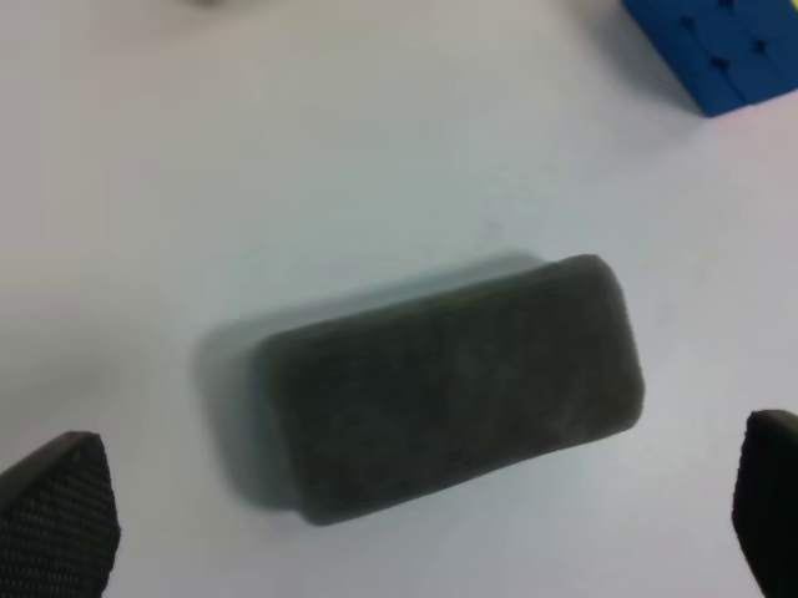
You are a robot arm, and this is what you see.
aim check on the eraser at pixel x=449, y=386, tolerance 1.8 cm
No
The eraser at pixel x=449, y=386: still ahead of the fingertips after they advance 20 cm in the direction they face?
No
